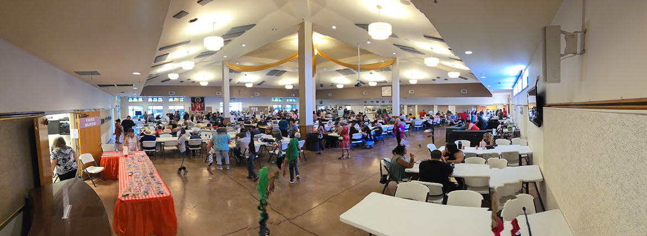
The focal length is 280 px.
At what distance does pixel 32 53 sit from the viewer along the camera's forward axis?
4035mm

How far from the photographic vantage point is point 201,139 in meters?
8.52

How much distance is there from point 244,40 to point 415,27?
21.0ft

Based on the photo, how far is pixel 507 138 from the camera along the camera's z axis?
9227mm

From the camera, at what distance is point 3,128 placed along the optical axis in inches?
119

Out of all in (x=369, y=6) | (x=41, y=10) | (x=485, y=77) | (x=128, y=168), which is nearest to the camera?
(x=41, y=10)

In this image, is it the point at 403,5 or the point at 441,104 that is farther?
the point at 441,104

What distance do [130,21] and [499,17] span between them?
4.10m

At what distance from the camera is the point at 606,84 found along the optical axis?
1.64 meters

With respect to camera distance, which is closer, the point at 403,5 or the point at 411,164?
the point at 411,164

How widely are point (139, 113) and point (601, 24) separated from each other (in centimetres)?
2473

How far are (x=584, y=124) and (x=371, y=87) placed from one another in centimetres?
2056

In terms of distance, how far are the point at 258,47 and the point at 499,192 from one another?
36.6ft

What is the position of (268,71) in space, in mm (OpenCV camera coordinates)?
(-3618, -3054, 18625)

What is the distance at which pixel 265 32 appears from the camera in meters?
10.3

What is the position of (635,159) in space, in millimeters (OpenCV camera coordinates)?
(1191, 158, 1081)

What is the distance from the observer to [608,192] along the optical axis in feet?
4.51

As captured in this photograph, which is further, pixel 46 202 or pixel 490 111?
pixel 490 111

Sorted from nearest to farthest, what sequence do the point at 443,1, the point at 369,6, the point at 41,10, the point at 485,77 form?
the point at 41,10, the point at 443,1, the point at 369,6, the point at 485,77

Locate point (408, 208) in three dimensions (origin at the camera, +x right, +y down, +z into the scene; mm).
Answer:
(835, 881, 2770)

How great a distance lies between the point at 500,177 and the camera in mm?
3840

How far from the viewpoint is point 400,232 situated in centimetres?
229

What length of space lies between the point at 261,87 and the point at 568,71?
21.8m
